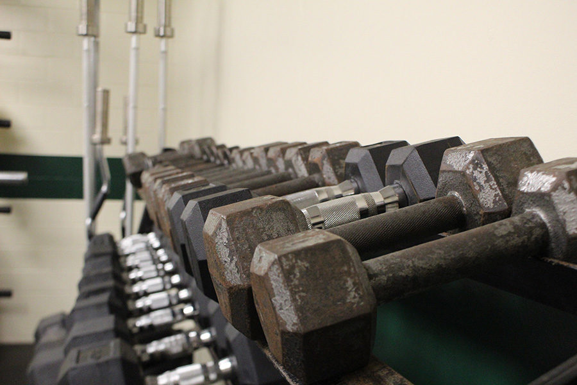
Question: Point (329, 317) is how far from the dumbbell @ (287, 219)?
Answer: ~12.0cm

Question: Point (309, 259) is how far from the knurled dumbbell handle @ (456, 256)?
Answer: ~12.1cm

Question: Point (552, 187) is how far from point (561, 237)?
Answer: ~4.1cm

